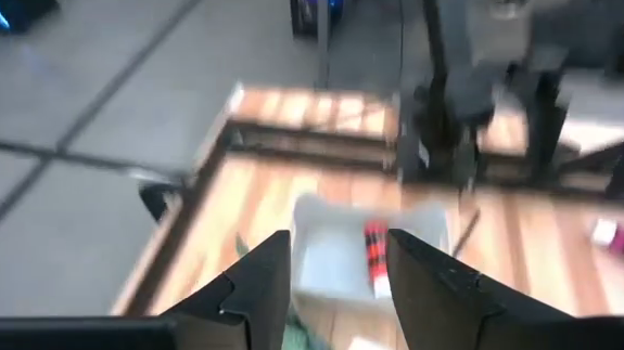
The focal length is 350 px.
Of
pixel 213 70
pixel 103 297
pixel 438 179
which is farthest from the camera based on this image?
pixel 213 70

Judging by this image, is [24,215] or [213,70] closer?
[24,215]

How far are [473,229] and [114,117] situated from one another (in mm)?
2121

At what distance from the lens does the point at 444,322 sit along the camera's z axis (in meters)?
0.070

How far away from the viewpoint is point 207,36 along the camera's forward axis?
2581 mm

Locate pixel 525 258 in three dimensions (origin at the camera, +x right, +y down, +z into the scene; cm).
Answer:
(29.5, 11.5, 47.8)

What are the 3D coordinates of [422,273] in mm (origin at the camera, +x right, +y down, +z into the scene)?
(25, 22, 79)

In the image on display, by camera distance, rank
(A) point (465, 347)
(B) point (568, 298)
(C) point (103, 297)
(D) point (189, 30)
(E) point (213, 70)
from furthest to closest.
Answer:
(D) point (189, 30) → (E) point (213, 70) → (C) point (103, 297) → (B) point (568, 298) → (A) point (465, 347)

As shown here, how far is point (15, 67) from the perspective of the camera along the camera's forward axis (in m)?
2.442

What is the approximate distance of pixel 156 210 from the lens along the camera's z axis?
58.1cm

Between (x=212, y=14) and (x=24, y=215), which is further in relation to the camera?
(x=212, y=14)

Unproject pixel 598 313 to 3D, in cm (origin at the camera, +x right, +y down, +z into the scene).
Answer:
(35.5, 17.2, 42.7)

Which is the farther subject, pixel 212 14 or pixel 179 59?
pixel 212 14

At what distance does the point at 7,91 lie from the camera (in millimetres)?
2267

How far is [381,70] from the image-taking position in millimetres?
2014

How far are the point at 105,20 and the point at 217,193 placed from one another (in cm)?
299.2

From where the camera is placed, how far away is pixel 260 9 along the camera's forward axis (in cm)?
278.6

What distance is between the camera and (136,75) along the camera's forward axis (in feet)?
7.607

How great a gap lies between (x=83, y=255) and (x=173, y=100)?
103.6 centimetres

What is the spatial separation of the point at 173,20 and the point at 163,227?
2.734m

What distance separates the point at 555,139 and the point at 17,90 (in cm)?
294.3

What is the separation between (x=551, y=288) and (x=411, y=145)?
28.0 cm

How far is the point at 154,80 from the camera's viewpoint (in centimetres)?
226.4
